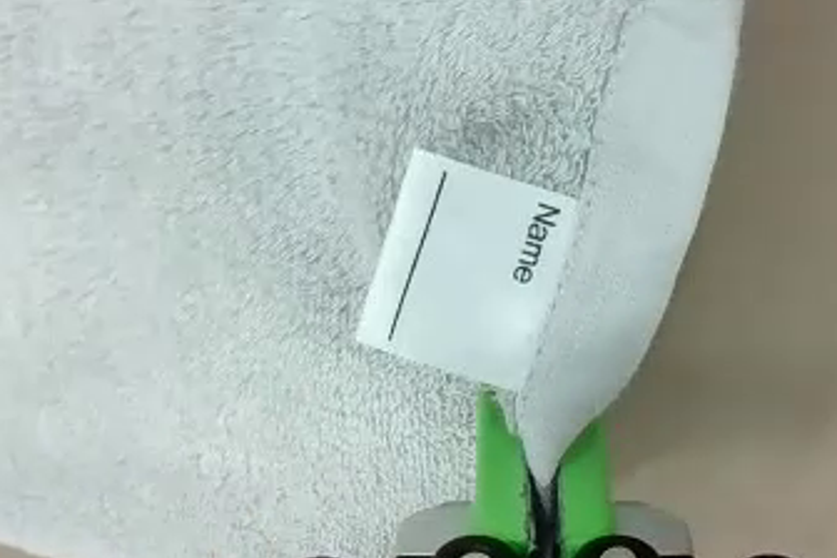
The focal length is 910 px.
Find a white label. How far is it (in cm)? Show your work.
Pixel: (479, 240)
Opposite edges: (437, 366), (498, 176)
Size in pixels = √((498 - 437)² + (366 - 176)²) = 200 px
True size ≈ 3.6 cm
Depth = focal length · true size / size in pixels = 910 · 3.6 / 200 = 16.4 cm
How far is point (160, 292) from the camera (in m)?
0.18
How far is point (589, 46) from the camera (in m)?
0.15
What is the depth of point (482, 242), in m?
0.15
